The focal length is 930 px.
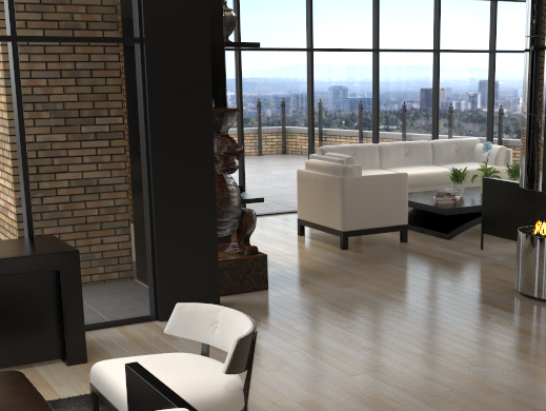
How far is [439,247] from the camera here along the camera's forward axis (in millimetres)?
9601

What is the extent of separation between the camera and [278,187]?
39.1ft

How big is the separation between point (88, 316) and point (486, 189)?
14.2 ft

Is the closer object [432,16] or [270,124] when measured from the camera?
[270,124]

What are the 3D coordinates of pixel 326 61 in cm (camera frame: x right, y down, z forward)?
(69, -182, 1201)

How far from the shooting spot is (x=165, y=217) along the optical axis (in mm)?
6929

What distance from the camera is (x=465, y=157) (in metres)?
12.7

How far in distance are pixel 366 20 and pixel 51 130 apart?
6.50 metres

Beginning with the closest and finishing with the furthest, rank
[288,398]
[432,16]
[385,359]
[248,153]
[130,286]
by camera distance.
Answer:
[288,398] → [385,359] → [130,286] → [248,153] → [432,16]

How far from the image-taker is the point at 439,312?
7053mm

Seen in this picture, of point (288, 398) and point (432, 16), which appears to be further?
point (432, 16)

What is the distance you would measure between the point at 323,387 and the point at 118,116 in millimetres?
2555

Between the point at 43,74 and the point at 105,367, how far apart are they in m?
2.64

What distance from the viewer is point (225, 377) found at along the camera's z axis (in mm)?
4393

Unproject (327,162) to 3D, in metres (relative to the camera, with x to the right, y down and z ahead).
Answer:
(0.58, -0.45, 9.86)

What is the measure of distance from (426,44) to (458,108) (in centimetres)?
102

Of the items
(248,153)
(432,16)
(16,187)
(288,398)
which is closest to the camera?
(288,398)

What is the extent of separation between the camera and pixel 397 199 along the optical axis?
976 cm

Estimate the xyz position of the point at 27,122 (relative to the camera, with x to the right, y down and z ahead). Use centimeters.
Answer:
(-163, -54, 652)

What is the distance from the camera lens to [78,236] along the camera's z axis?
6762 mm

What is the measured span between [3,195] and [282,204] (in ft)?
19.0

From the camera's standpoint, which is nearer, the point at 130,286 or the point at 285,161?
the point at 130,286

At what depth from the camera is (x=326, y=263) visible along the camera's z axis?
890 centimetres
